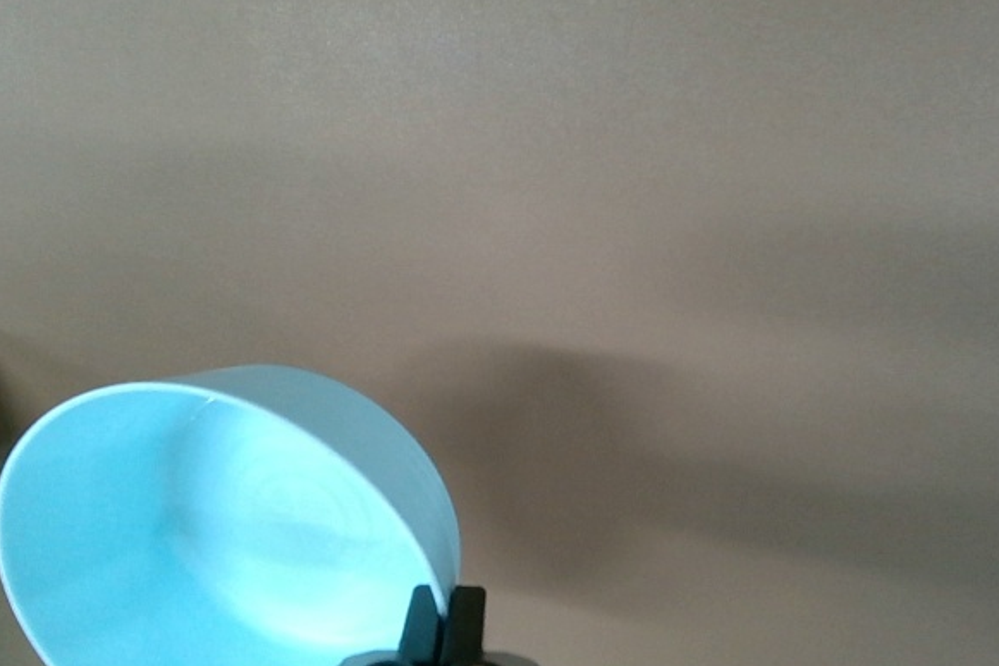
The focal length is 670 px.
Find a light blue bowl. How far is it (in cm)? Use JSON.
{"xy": [210, 529], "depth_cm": 19.7}
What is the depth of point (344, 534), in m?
0.19
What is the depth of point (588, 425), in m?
0.28
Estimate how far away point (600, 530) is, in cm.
29.1
